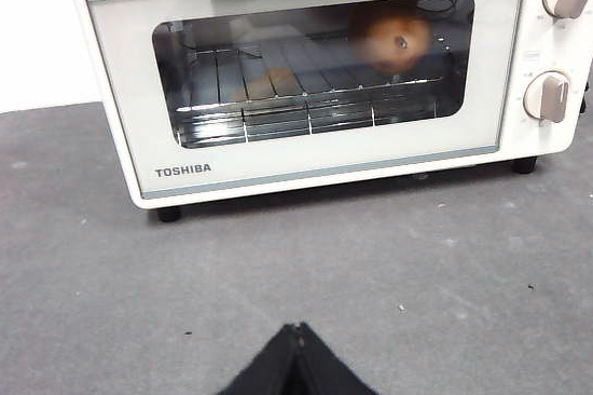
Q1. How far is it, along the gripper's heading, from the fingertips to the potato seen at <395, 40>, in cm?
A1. 27.0 centimeters

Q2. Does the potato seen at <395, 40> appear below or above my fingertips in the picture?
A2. above

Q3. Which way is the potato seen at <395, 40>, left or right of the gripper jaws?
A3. right

